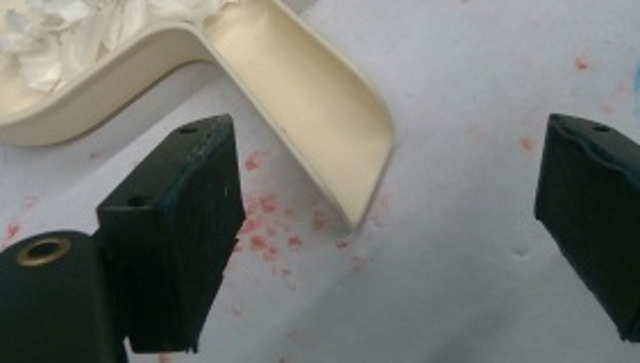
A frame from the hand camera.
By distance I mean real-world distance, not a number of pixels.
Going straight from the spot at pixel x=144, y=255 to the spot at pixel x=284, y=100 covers 0.09m.
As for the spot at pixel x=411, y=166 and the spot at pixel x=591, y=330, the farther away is the spot at pixel x=411, y=166.
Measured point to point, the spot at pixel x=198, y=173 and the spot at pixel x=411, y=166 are 0.07m apart.
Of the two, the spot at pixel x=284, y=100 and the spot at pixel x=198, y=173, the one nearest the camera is the spot at pixel x=198, y=173.
